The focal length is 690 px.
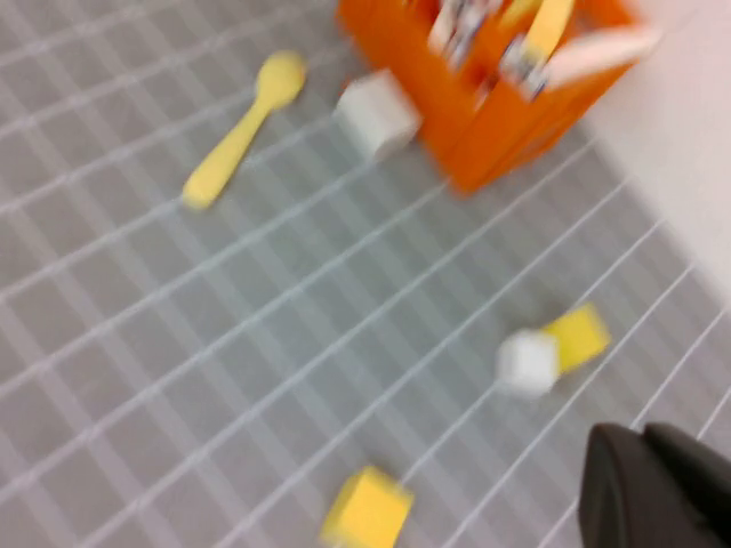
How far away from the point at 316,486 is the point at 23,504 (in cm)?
16.4

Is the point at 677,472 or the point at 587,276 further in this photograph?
the point at 587,276

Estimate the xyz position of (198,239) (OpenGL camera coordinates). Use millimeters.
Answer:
(-111, 34, -467)

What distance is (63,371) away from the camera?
40.3 centimetres

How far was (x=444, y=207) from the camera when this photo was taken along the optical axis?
56.0 centimetres

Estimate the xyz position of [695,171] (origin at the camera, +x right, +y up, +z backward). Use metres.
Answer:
(0.290, 0.103, -0.611)

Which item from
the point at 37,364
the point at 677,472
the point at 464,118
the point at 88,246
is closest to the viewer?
the point at 677,472

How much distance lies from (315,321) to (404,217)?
120 mm

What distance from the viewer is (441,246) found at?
1.785 ft

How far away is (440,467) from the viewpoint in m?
0.472

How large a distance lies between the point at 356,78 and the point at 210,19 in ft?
0.403

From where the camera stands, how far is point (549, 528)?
48.7 cm

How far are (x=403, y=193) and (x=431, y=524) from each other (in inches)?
9.80

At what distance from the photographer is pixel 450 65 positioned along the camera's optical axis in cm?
51.9

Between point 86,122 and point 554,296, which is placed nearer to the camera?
point 86,122

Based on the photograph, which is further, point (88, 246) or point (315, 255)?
point (315, 255)

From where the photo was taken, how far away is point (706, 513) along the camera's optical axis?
91mm

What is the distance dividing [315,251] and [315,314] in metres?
0.049

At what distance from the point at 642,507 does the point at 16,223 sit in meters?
0.422

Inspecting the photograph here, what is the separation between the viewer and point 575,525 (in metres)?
0.496

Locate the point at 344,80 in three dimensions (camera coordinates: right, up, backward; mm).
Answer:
(-15, 171, -569)

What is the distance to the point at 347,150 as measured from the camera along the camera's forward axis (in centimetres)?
54.4

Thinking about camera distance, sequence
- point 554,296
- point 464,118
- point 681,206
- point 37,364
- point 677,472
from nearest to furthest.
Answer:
point 677,472 < point 37,364 < point 464,118 < point 554,296 < point 681,206
